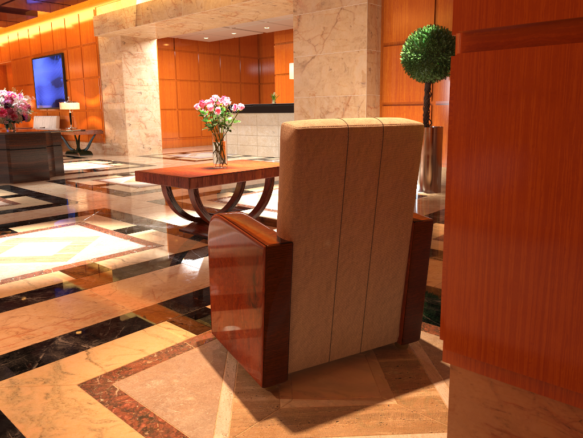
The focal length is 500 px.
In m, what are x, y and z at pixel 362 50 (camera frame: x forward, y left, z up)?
(6.81, -0.96, 2.00)

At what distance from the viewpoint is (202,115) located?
4.08m

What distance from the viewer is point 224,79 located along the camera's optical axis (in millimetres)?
15263

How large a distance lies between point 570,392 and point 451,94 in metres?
0.75

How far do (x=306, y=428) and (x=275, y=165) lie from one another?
289cm

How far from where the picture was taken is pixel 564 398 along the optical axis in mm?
1163

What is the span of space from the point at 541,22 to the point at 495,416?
0.96 m

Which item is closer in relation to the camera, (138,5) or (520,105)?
(520,105)

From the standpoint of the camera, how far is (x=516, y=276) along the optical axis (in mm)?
1174

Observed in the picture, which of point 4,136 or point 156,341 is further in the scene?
point 4,136

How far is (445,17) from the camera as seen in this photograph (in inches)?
248

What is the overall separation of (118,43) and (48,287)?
390 inches

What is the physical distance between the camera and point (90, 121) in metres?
12.9

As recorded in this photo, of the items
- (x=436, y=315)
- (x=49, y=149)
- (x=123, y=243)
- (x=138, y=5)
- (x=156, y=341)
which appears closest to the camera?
(x=156, y=341)

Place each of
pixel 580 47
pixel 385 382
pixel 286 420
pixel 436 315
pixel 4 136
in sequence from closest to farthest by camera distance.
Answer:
pixel 580 47 → pixel 286 420 → pixel 385 382 → pixel 436 315 → pixel 4 136

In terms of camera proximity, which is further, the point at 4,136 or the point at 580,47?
the point at 4,136

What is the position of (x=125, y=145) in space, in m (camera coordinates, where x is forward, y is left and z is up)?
(11.98, 3.94, 1.26)

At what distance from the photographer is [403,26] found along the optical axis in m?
6.71

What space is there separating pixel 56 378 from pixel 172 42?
1308 centimetres

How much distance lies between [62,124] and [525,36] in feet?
48.2

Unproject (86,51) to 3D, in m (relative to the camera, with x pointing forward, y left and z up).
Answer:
(12.53, 5.08, 3.65)

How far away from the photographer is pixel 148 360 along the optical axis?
2057 mm

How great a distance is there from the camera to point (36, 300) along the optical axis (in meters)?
2.73
